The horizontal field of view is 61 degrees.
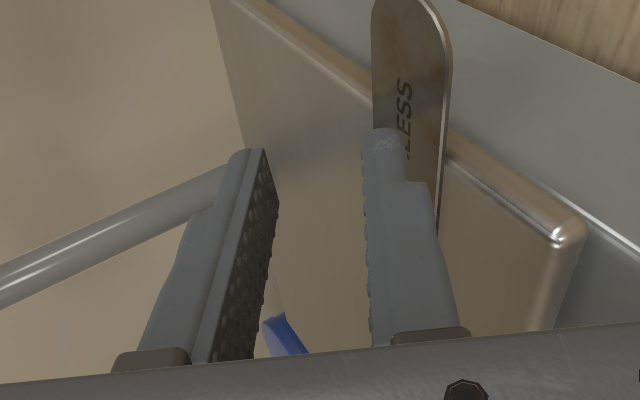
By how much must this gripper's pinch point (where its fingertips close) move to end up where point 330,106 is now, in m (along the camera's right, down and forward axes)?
(0.004, -0.028, 0.058)

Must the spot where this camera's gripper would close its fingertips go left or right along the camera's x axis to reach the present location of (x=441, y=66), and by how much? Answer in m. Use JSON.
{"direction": "right", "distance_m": 0.032}

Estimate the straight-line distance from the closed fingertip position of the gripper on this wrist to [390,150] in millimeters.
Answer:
27

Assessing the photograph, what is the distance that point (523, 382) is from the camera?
0.198 feet

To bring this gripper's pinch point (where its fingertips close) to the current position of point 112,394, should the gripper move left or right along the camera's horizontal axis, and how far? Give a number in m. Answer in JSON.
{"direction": "left", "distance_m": 0.027}

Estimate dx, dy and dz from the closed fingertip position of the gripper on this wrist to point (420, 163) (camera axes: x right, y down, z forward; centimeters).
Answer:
(3.2, -0.2, 1.5)

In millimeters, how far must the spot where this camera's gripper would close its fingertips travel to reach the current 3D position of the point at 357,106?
48

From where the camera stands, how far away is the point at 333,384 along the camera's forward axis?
0.213 feet

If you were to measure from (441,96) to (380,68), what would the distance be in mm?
28

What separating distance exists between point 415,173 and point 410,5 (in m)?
0.055

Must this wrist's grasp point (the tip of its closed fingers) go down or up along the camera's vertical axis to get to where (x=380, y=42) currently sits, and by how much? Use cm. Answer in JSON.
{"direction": "up", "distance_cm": 3.7}

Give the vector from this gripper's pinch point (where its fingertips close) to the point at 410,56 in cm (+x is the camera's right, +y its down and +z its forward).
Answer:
(2.5, -3.1, -0.5)

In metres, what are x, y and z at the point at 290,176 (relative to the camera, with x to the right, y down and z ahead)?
(-0.016, -0.013, 0.296)

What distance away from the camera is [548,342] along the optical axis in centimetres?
6.4

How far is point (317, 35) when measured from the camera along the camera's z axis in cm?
24.5

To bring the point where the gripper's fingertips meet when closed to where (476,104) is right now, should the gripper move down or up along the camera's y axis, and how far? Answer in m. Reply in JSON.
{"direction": "up", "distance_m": 0.025}

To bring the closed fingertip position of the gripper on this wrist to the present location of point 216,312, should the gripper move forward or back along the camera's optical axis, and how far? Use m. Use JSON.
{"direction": "back", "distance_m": 0.056}

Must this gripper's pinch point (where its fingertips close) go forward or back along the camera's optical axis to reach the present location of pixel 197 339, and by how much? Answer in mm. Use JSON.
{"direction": "back", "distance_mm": 60}

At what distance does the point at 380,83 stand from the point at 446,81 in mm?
32

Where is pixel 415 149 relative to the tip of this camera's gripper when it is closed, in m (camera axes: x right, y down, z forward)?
(0.030, -0.007, 0.014)
